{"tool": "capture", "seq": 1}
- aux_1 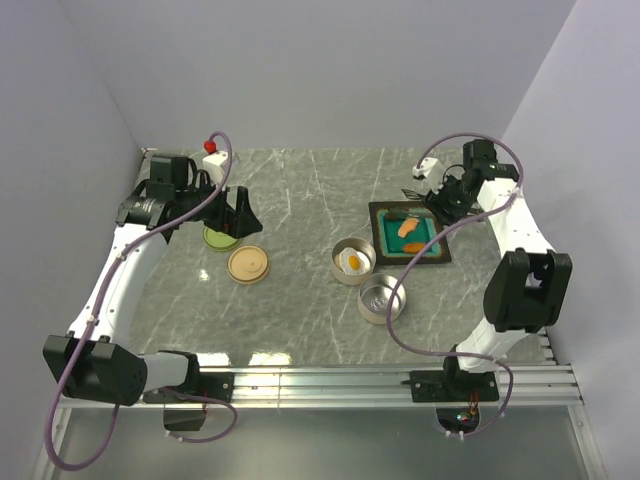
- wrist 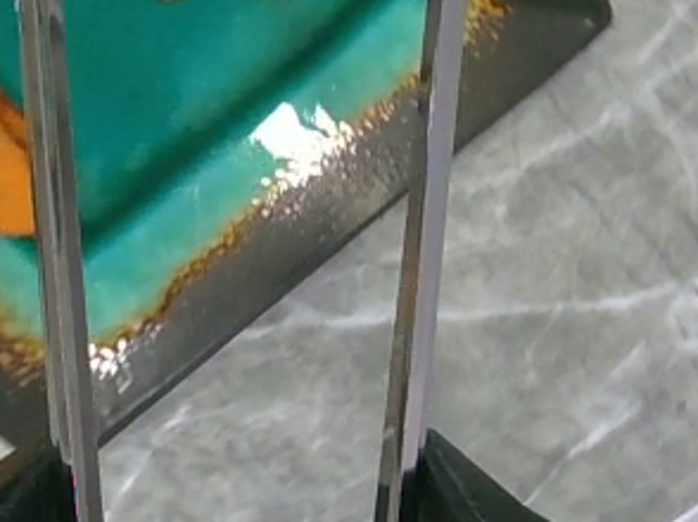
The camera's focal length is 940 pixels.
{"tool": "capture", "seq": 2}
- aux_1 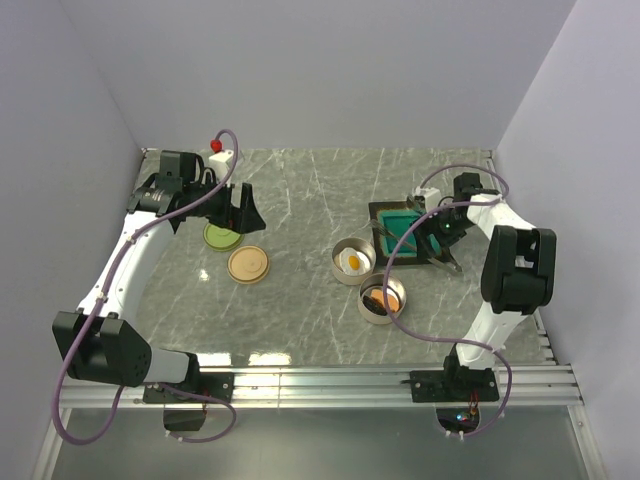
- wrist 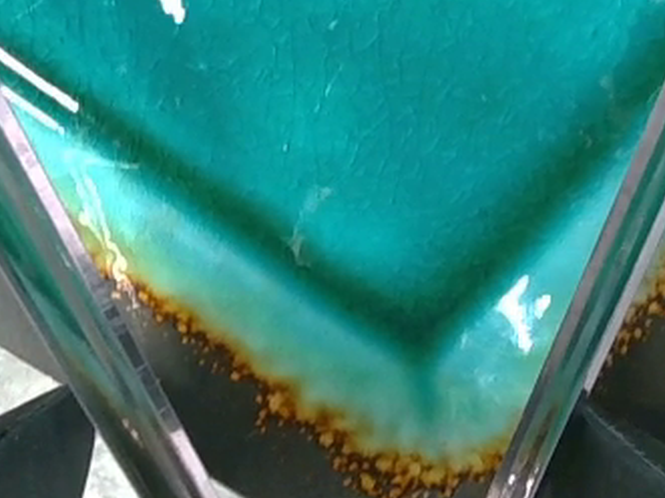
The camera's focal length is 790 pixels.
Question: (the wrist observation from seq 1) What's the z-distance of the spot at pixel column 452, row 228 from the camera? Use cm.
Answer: Roughly 29.9cm.

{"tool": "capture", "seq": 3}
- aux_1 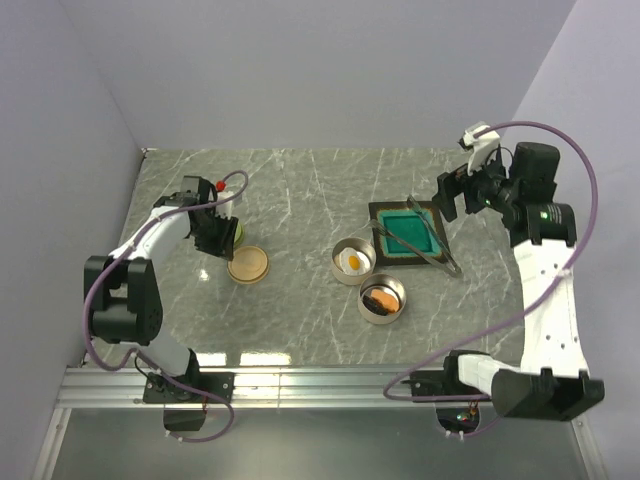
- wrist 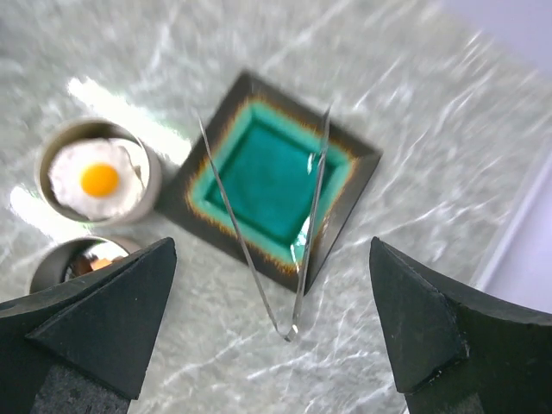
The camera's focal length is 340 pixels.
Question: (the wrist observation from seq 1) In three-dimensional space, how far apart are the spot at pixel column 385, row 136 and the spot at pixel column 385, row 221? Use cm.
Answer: Roughly 3.5cm.

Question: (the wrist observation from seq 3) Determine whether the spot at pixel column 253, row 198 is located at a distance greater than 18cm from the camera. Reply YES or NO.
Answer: YES.

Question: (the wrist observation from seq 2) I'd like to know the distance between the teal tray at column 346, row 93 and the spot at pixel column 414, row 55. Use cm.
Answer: Roughly 1.4cm.

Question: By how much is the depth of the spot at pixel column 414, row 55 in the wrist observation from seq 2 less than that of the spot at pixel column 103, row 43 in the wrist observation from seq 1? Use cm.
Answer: 10.4cm.

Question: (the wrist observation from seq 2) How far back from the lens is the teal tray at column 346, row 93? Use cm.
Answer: Roughly 14.1cm.

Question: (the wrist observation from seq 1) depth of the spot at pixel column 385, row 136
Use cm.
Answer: Roughly 26.4cm.

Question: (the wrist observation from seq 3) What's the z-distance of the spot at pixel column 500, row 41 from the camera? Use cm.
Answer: Roughly 47.3cm.

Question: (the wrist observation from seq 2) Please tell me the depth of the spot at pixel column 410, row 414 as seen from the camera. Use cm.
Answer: Roughly 15.9cm.

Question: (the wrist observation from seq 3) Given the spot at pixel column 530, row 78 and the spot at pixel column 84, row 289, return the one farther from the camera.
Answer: The spot at pixel column 530, row 78.

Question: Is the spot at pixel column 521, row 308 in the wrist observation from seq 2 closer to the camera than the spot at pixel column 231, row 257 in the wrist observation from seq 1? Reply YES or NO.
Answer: YES.

